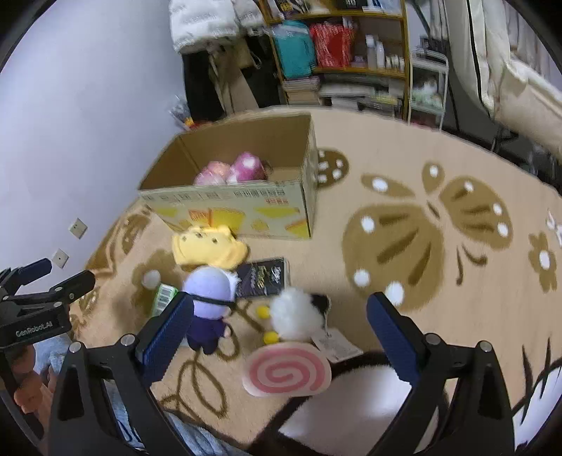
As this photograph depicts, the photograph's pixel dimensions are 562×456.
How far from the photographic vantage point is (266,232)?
0.296 m

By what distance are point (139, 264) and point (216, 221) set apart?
7.11 inches

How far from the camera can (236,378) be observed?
0.667ft

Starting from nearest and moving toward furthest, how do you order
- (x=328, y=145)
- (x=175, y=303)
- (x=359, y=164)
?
(x=175, y=303) → (x=359, y=164) → (x=328, y=145)

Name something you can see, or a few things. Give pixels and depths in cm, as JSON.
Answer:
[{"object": "white puff", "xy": [297, 317], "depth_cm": 20.3}, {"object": "swirl cushion", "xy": [286, 374], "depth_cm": 16.0}, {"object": "rug", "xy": [351, 157], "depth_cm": 37.2}]

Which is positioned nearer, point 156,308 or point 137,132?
point 156,308

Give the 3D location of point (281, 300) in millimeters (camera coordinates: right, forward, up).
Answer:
(1, 221, -71)

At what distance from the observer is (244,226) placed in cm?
29.1

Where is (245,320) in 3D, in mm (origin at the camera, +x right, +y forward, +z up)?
(-42, 246, -107)

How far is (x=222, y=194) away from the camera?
23.4 centimetres

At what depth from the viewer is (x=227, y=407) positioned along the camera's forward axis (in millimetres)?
182

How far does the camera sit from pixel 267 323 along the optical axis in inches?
9.41

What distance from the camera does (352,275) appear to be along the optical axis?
25.2cm

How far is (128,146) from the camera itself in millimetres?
930

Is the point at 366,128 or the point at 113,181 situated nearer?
the point at 366,128

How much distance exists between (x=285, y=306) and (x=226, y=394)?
0.132m

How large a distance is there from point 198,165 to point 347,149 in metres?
0.296

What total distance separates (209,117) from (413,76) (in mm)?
1146
